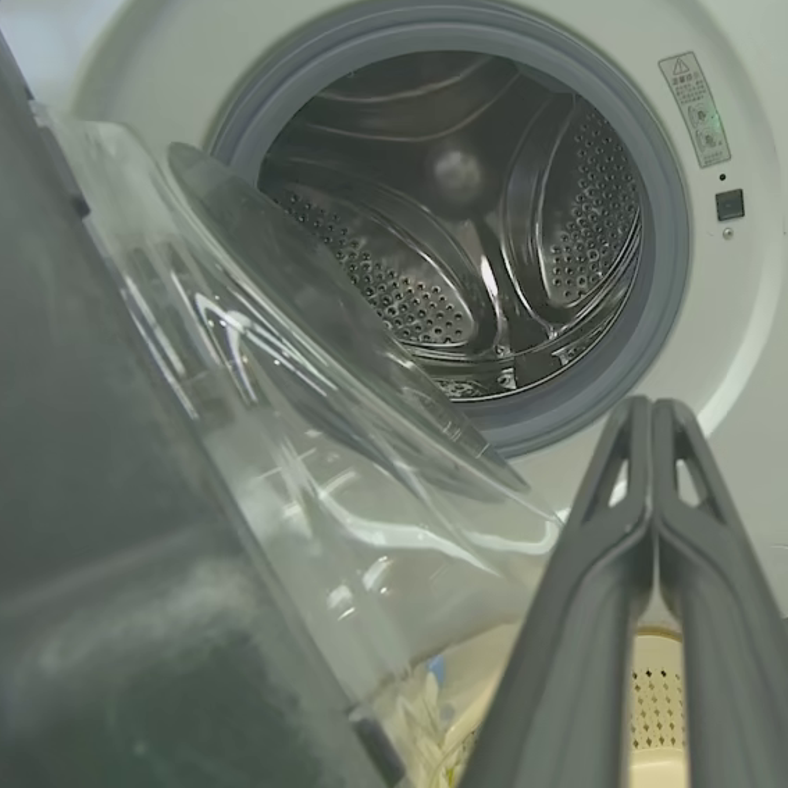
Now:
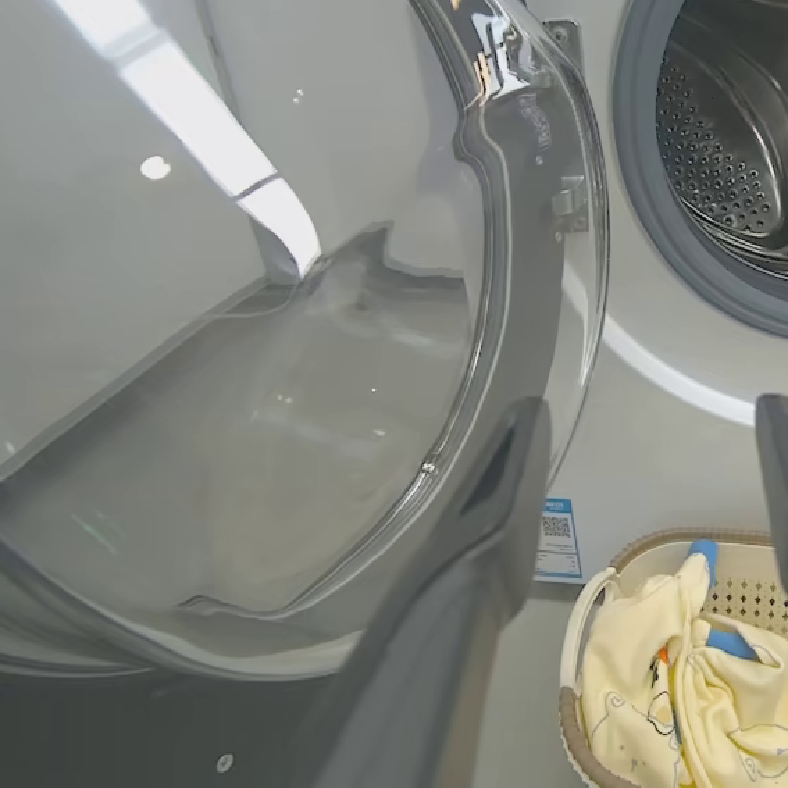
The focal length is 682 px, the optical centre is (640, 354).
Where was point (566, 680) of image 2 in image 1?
out of view
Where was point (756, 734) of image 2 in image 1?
out of view
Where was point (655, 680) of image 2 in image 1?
out of view
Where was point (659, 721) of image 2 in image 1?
out of view
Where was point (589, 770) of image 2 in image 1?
out of view
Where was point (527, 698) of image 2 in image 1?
out of view
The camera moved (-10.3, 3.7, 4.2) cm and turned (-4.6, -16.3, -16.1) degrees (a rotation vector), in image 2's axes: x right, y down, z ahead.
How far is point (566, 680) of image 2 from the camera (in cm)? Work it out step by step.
In image 1: out of view, so can't triangulate
Estimated depth ≈ 42.9 cm
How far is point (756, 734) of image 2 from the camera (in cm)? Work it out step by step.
In image 1: out of view, so can't triangulate
Estimated depth ≈ 46.1 cm
